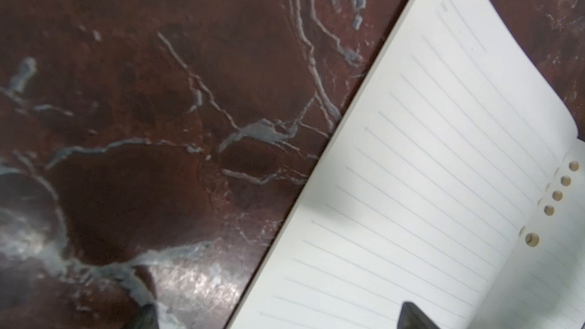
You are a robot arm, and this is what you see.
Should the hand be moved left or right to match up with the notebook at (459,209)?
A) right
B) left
A
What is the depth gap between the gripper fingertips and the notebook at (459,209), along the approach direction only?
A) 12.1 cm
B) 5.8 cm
B
